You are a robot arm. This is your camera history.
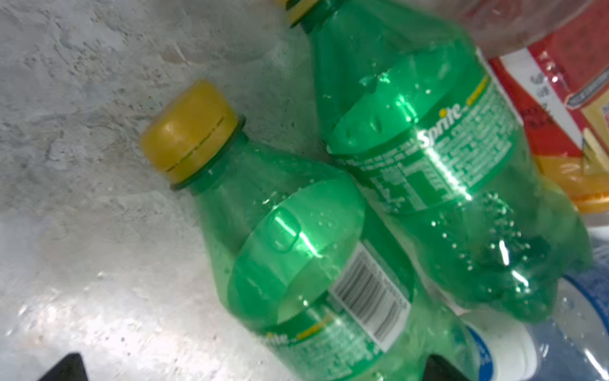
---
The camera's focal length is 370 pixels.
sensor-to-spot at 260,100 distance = 15.3 cm
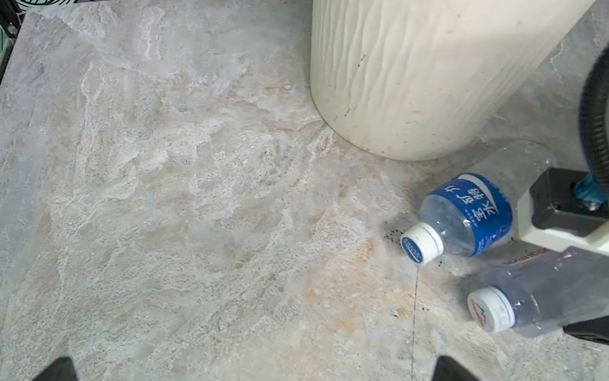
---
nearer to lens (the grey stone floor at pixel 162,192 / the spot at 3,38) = The grey stone floor at pixel 162,192
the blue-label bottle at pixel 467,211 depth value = 34.5 cm
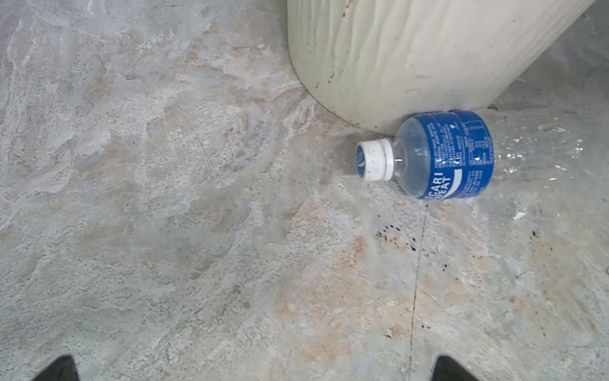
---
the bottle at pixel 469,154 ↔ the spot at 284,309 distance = 17.2 cm
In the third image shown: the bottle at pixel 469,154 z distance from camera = 28.1 cm
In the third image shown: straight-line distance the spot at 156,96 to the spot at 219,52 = 8.0 cm
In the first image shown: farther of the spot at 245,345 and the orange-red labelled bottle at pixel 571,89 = The spot at 245,345
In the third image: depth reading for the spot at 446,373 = 9.8 cm
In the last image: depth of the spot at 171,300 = 28.0 cm
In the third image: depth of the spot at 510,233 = 32.9 cm
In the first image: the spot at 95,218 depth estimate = 13.3 cm
